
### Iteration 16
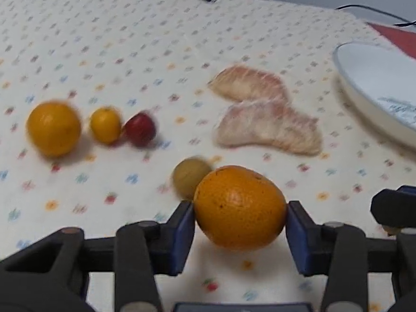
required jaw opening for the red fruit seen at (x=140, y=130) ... 0.022 m.

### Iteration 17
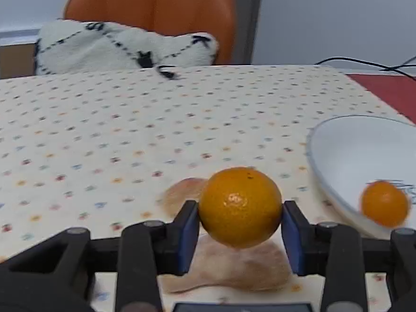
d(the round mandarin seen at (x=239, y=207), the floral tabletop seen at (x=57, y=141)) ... 0.270 m.
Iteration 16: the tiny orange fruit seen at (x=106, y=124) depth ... 0.229 m.
